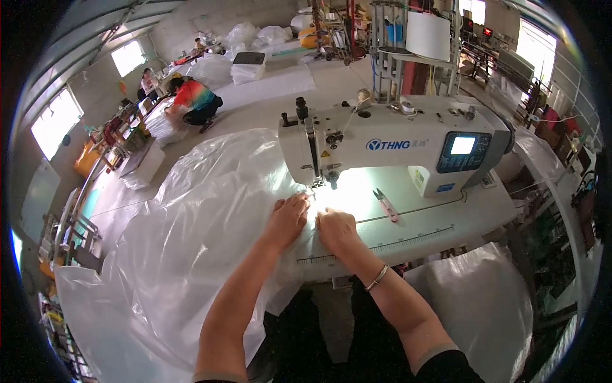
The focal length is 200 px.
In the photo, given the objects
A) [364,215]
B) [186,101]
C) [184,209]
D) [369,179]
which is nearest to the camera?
[184,209]

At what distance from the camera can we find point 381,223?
16.29 inches

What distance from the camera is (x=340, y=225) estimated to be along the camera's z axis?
37.6cm

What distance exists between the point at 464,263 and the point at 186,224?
36.70 inches

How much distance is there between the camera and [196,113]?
188.1 cm

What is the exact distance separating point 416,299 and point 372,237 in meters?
0.168

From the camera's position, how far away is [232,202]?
0.419 meters

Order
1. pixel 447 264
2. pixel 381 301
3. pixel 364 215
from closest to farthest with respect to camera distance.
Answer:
pixel 381 301
pixel 364 215
pixel 447 264

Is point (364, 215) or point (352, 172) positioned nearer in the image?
point (364, 215)

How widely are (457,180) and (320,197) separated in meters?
0.378

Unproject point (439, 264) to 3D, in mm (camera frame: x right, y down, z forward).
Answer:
(502, 269, 596)

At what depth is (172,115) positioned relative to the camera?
5.792 ft

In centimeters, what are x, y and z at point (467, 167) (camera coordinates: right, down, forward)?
(34.2, -5.9, 31.8)

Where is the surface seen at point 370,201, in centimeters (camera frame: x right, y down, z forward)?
(14.4, 1.8, 44.9)

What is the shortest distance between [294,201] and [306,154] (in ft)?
0.470

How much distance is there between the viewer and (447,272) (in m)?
0.572

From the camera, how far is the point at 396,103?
0.953ft

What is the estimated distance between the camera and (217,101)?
1974 mm

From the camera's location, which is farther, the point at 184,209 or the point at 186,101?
the point at 186,101

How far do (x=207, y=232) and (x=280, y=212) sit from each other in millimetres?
170

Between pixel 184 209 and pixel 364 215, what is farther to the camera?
pixel 364 215

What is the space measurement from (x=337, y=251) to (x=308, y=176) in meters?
0.157

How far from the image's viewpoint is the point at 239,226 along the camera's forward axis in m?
0.428
